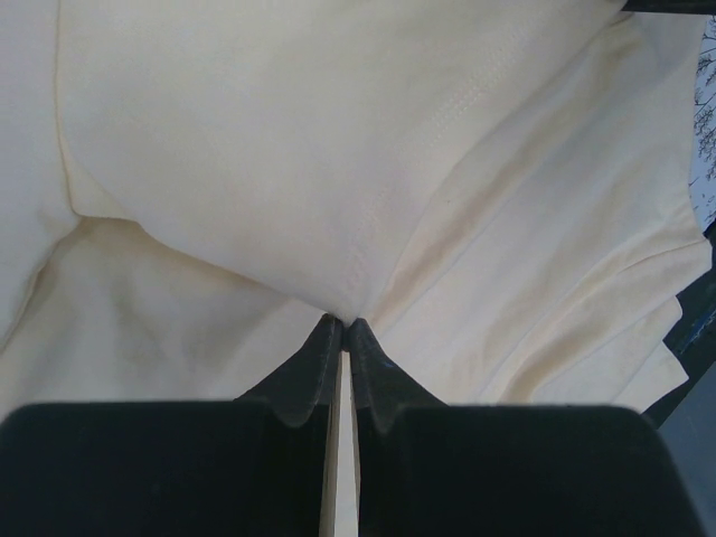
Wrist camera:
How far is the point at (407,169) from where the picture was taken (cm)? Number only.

16.5

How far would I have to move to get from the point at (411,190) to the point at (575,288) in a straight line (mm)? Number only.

146

